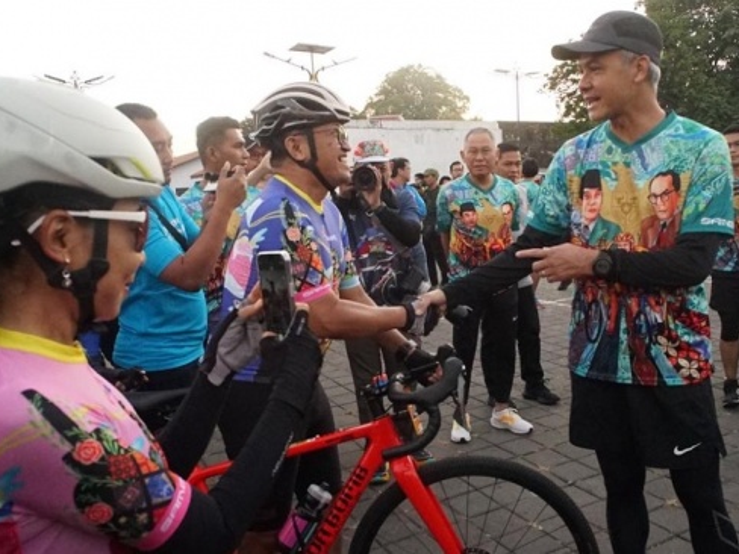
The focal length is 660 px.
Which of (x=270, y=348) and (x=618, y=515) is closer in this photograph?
(x=270, y=348)

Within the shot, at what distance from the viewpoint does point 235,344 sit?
1740mm

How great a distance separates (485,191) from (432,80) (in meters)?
76.0

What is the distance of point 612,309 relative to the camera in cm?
248

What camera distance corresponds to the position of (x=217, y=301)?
4.22 metres

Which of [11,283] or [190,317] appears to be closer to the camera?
[11,283]

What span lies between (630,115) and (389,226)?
2.49 m

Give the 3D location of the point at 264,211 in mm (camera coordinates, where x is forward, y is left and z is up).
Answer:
(2448, 393, 246)

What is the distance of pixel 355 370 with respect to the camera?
4.54m

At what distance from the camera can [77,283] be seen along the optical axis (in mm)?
1196

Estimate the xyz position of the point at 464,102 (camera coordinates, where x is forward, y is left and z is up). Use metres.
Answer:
(79.84, -11.32, 21.00)

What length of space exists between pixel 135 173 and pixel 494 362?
4.24 meters

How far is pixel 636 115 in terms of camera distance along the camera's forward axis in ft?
8.04

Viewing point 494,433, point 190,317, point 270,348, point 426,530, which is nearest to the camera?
point 270,348

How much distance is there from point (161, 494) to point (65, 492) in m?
0.16

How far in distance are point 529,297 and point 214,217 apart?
140 inches

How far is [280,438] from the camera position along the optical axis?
1.37 meters

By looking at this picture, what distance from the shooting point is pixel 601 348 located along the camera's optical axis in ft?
8.24

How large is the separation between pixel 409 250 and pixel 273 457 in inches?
144

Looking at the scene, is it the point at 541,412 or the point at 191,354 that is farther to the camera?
the point at 541,412

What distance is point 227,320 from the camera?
72.2 inches

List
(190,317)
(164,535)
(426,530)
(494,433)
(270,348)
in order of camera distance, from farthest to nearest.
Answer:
1. (494,433)
2. (190,317)
3. (426,530)
4. (270,348)
5. (164,535)

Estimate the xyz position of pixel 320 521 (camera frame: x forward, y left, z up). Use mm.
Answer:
(2467, 185, -916)
